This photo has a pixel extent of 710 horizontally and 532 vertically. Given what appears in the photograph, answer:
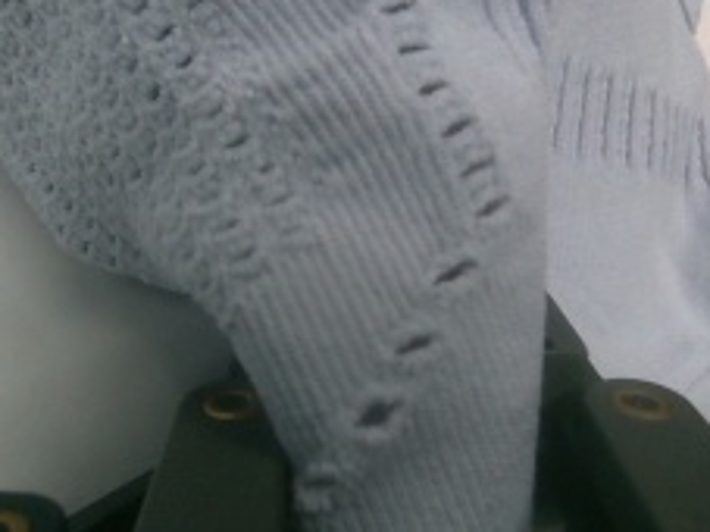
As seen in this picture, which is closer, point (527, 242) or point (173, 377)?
point (527, 242)

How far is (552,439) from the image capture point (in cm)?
8.1

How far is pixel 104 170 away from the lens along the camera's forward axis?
7.7 centimetres

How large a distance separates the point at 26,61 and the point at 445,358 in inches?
2.31

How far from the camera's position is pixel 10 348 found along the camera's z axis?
98 mm

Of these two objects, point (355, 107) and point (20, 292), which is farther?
point (20, 292)

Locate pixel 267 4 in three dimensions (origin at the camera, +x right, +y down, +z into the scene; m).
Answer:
(-0.009, -0.028, 0.072)

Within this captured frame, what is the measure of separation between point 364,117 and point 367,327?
0.022 m

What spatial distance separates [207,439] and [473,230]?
35 millimetres

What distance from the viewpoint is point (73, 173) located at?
0.079 meters

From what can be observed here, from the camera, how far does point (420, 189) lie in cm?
7.1

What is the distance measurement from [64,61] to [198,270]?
0.097ft

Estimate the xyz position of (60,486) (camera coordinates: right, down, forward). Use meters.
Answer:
(-0.043, 0.032, 0.098)

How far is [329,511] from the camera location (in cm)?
7.0

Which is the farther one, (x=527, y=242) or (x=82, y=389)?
(x=82, y=389)

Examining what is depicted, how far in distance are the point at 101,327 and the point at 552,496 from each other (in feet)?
0.230

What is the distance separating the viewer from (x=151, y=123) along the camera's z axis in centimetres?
7.3

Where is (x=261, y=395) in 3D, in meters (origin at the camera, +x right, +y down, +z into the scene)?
(-0.010, 0.014, 0.072)

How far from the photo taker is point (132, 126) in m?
0.075

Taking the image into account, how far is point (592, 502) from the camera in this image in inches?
2.83
